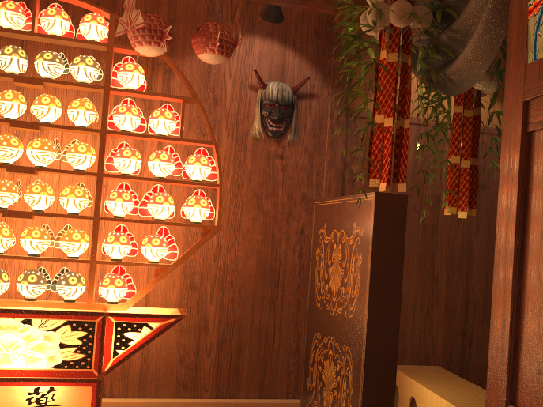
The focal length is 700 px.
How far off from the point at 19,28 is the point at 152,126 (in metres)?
0.81

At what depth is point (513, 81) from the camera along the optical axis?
7.21 ft

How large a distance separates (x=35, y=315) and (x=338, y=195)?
1.97 metres

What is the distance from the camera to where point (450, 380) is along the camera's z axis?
370cm

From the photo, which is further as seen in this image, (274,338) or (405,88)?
(274,338)

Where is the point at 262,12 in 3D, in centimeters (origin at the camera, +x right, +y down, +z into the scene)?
(-5, -107, 398)

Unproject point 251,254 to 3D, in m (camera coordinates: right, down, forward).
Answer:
(-0.12, 0.32, 4.40)

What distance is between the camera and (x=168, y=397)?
4.27 metres

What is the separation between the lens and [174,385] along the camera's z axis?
4.28m

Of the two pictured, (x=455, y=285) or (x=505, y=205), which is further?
(x=455, y=285)

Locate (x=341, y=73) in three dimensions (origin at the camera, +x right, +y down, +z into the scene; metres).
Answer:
(0.46, -0.85, 4.55)

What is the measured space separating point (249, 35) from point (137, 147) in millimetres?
985

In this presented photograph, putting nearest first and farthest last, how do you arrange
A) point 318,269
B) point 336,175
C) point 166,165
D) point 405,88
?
point 405,88, point 318,269, point 166,165, point 336,175

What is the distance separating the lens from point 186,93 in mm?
4377

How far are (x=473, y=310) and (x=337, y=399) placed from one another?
1.96m

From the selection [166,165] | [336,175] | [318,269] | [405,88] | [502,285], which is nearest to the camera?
[502,285]

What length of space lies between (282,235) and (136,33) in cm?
159

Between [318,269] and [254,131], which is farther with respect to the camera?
[254,131]

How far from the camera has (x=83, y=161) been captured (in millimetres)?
3640

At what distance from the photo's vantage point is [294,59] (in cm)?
451

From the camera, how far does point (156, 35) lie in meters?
3.45

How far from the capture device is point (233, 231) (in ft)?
14.4

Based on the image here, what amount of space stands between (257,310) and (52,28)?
1.97 meters
